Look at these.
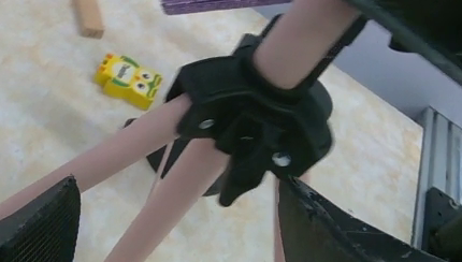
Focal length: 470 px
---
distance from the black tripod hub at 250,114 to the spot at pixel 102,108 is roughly 0.360 m
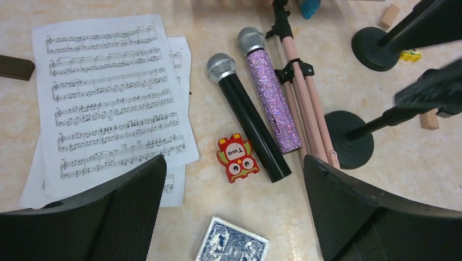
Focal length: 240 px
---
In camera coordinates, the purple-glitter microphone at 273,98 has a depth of 0.391 m.
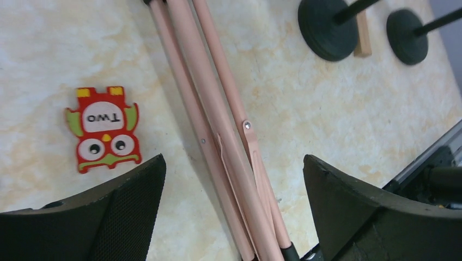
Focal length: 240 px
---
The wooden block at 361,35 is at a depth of 0.372 m.
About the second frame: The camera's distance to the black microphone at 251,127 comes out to 0.369 m.
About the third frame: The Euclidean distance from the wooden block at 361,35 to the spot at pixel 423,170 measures 0.256 m.
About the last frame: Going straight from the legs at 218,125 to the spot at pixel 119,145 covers 0.085 m.
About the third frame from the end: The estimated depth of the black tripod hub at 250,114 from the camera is 0.160 m.
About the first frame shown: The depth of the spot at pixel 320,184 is 0.582 m.
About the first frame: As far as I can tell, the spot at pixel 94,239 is 0.391 m from the camera.
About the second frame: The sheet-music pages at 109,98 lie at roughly 0.374 m from the camera.
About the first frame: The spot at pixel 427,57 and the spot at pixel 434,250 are 0.505 m apart.
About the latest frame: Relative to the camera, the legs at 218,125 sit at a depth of 0.206 m.
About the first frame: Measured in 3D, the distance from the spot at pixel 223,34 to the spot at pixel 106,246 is 0.399 m.
